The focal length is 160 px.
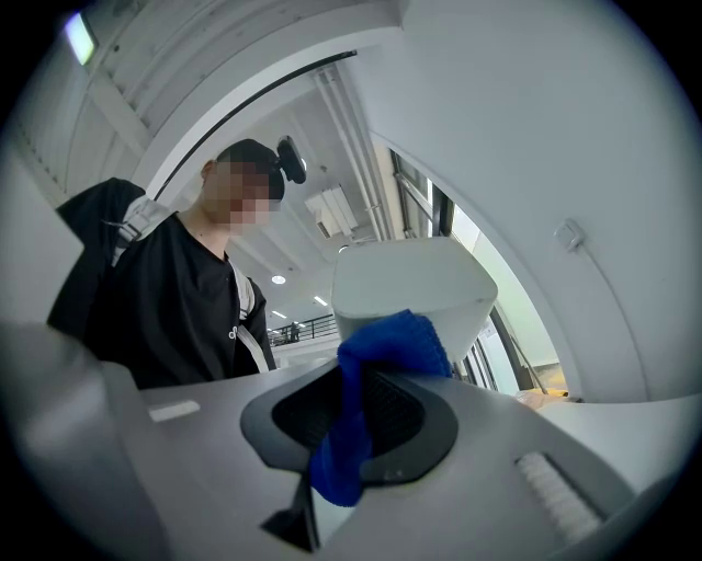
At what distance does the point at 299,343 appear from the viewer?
5770 mm

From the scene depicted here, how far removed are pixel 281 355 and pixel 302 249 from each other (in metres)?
4.134

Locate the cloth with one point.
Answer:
(397, 341)

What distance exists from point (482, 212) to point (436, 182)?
20.36 inches

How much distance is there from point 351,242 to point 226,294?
17.445ft

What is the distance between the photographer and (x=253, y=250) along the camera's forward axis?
4.414 m

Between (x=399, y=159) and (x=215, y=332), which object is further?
(x=399, y=159)

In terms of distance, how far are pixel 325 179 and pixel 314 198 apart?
0.579m

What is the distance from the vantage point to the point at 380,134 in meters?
1.933

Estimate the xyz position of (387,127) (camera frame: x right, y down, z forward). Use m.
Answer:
(0.396, -1.785, 1.542)

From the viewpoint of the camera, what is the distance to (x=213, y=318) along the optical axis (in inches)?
8.82

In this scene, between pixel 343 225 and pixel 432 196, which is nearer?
pixel 432 196

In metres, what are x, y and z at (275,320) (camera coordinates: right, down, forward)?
(-3.229, 1.711, 6.436)

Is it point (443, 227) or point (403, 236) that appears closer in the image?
point (443, 227)

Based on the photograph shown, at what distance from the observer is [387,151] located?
2.767m

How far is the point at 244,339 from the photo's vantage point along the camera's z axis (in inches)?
11.03

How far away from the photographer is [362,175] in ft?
10.978

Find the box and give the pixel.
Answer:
[411, 286]

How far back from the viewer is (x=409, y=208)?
3.725 metres
